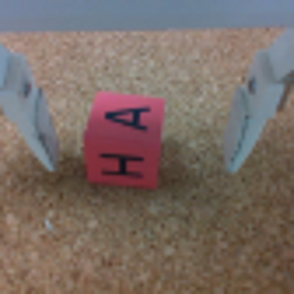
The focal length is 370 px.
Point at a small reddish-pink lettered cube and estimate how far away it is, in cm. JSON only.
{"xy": [124, 138], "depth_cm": 16.6}
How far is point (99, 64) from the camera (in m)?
0.256
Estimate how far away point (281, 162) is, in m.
0.207
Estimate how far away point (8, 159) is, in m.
0.198
